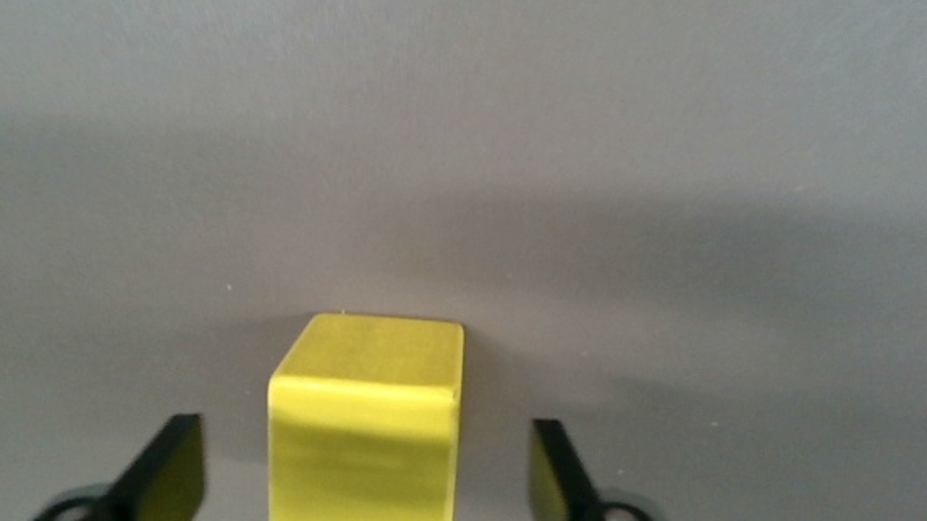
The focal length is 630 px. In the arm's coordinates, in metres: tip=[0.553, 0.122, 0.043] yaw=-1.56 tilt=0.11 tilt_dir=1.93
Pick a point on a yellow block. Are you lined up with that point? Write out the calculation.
Yellow block: pixel (364, 392)
Going straight down, the gripper lands at: (372, 440)
Error right in the picture ≈ -0.001 m
Error up in the picture ≈ 0.015 m
Picture right, in the arm's axes = (cos(yaw), sin(yaw)) = (cos(-1.56), sin(-1.56)) = (0.011, -1.000)
Picture up, in the arm's axes = (-sin(yaw), cos(yaw)) = (1.000, 0.011)
Move = error right × picture right + error up × picture up = -0.001 × (0.011, -1.000) + 0.015 × (1.000, 0.011) = (0.015, 0.001) m
Target = tip + move = (0.553, 0.122) + (0.015, 0.001) = (0.568, 0.123) m
Distance to move = √(0.015² + 0.001²) = 0.015 m
Lined up (within 0.02 m)? 0.015 < 0.02, so yes
